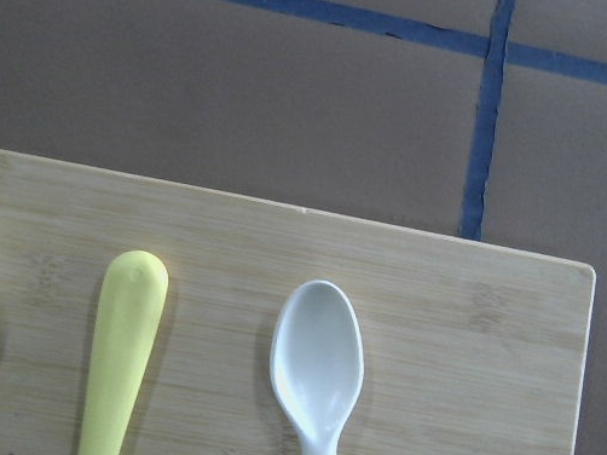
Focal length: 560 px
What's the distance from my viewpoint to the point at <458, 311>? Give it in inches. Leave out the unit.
8.7
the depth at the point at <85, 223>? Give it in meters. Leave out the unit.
0.206
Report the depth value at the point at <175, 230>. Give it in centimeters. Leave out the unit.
21.0
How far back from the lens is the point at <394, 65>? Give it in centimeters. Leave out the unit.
24.2
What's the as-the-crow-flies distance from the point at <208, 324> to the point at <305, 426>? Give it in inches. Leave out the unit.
2.0
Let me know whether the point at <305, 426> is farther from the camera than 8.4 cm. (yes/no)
yes
